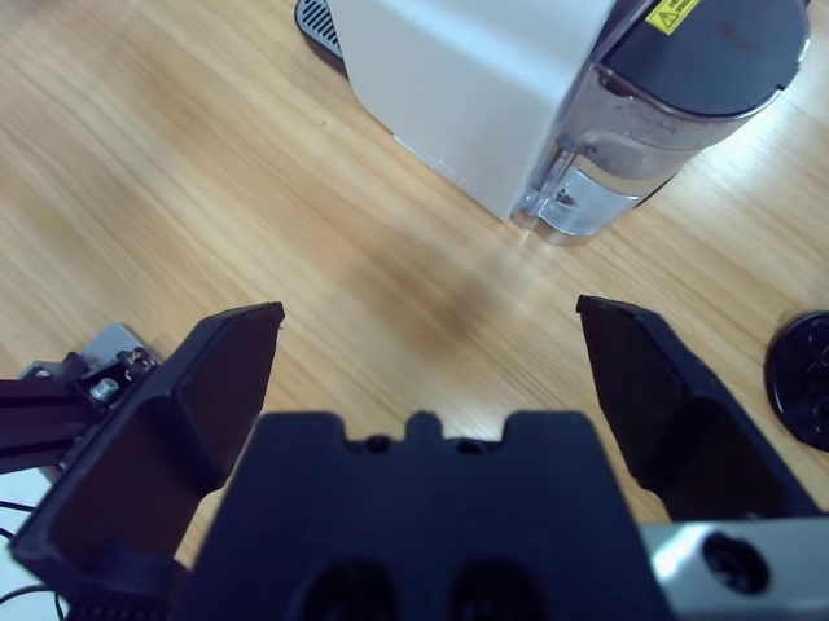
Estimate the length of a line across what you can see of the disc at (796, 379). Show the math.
Physical size ≈ 9.5 cm
Endpoints: (796, 317), (796, 437)
Apparent size = 437 - 317 = 120 px
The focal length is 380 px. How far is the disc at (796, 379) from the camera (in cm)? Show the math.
Depth = focal length × physical size / apparent size = 380 × 9.5 / 120 = 30.1 cm
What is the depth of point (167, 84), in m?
0.35
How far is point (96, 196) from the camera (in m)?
0.34
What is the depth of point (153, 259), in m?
0.33
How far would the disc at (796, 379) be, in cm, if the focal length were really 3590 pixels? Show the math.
Depth = focal length × physical size / apparent size = 3590 × 9.5 / 120 = 284.2 cm
